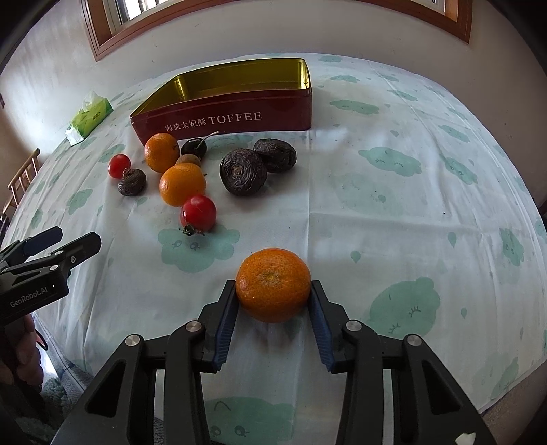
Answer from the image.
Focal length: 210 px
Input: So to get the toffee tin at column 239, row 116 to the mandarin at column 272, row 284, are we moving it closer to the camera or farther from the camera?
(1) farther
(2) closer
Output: 2
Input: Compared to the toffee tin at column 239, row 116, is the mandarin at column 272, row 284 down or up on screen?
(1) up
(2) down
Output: 2
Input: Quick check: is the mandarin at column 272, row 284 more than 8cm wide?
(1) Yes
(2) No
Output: 2
